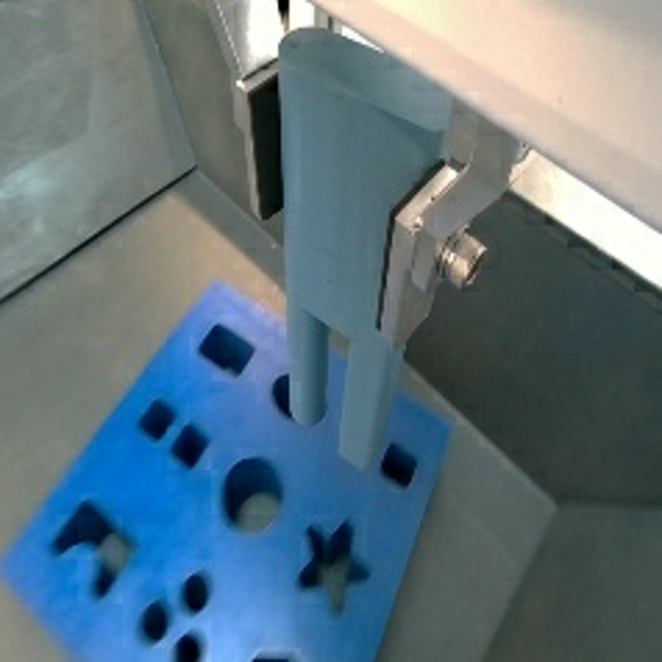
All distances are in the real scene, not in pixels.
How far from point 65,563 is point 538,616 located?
31.5cm

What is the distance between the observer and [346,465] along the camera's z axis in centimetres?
31.1

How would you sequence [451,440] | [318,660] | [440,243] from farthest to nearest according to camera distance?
[451,440] > [318,660] > [440,243]

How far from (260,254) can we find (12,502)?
28.4 cm

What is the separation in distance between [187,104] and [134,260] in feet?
0.54

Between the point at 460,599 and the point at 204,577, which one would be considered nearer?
the point at 204,577

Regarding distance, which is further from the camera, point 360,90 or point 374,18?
point 360,90

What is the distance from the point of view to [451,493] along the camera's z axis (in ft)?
1.17

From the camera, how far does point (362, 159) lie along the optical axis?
12.8cm

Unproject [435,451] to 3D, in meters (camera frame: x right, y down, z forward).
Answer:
(0.076, 0.066, 0.319)

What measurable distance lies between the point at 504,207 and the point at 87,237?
433 millimetres

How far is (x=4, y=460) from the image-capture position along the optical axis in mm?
356

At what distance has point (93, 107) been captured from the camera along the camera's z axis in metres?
0.49

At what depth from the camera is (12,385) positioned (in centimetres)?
39.1

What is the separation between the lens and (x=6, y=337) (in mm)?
417

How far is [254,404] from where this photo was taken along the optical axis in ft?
1.09

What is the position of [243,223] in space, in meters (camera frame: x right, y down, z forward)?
(-0.102, -0.094, 0.504)

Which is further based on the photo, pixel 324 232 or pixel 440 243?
pixel 324 232

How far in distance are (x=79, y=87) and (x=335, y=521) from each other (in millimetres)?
463

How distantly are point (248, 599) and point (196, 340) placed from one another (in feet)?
0.54

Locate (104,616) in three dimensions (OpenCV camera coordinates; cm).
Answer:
(-13.9, 13.1, 25.8)

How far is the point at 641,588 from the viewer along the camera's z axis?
27.0 cm

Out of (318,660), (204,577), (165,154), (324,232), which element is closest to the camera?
(324,232)
